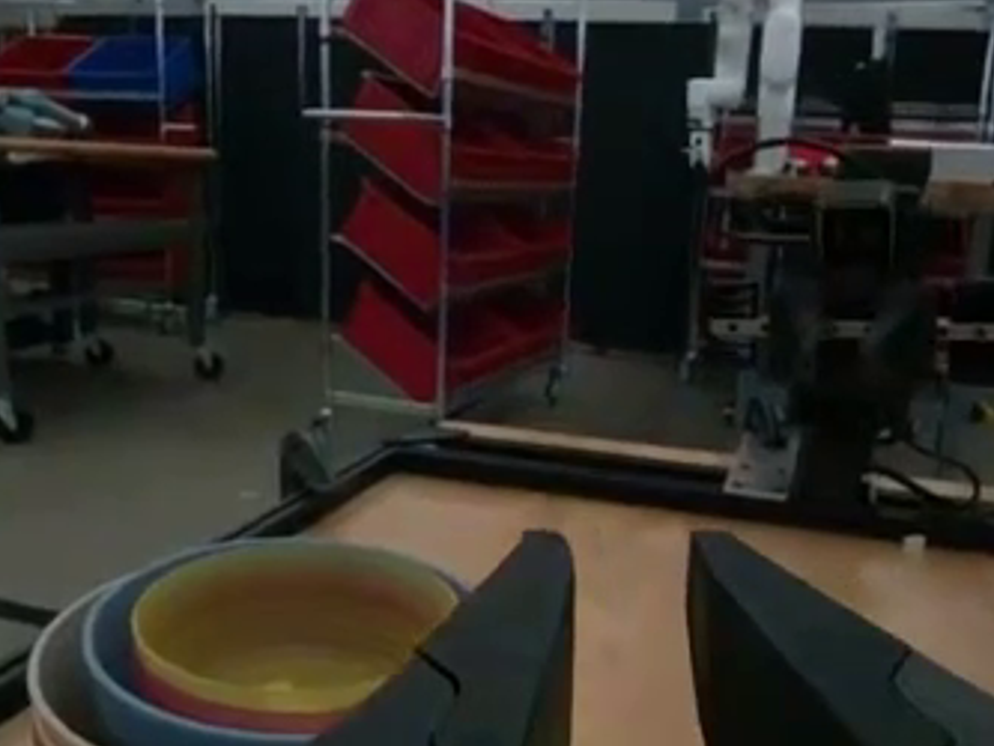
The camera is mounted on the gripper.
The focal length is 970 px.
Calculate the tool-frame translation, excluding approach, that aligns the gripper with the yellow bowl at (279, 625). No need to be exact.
13 cm to the left, 17 cm down
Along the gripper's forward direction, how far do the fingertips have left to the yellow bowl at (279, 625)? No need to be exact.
26 cm
